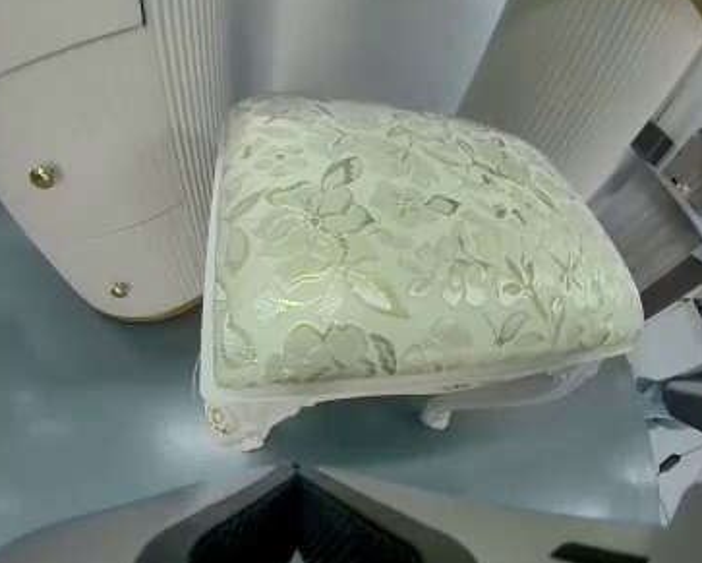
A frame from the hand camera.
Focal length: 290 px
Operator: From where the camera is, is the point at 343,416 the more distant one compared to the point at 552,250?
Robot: Yes.
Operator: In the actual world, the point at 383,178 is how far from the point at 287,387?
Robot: approx 0.125 metres
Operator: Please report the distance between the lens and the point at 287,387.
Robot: Around 0.111 metres.
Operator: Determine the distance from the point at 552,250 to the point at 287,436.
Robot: Approximately 0.436 metres.
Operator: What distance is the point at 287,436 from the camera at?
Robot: Roughly 0.428 metres.
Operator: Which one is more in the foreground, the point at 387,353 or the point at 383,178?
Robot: That would be the point at 387,353.
